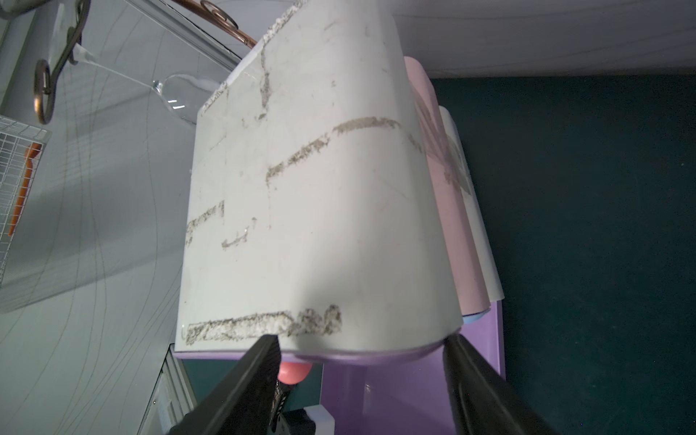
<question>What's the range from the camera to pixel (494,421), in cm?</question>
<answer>6.6 cm</answer>
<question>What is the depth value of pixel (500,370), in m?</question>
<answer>0.223 m</answer>
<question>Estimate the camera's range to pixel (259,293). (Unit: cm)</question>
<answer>13.1 cm</answer>
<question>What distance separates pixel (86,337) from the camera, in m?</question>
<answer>0.561 m</answer>
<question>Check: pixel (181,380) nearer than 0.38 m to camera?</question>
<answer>no</answer>
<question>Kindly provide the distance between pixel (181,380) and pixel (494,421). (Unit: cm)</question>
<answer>79.0 cm</answer>
